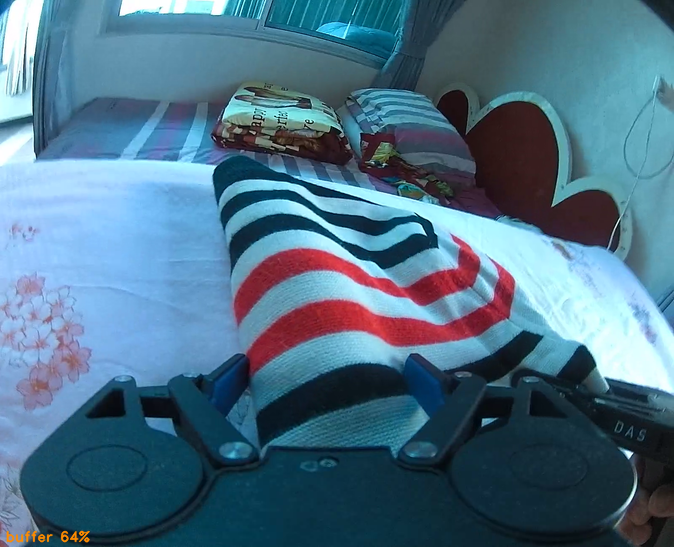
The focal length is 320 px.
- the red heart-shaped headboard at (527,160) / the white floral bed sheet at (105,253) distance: 151.3 cm
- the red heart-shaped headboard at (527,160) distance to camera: 112.2 cm
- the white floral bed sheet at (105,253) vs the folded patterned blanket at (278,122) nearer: the white floral bed sheet
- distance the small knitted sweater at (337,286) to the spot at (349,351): 3.4 cm
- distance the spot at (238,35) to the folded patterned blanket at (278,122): 75.0 cm
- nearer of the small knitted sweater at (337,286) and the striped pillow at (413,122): the small knitted sweater
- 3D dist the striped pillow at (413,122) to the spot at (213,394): 133.6 cm
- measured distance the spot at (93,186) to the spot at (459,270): 33.4 cm
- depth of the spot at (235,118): 93.3 cm
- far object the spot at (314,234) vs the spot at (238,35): the spot at (238,35)
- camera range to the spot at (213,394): 9.7 cm
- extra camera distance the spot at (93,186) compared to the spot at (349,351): 10.5 cm
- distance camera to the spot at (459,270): 21.2 cm
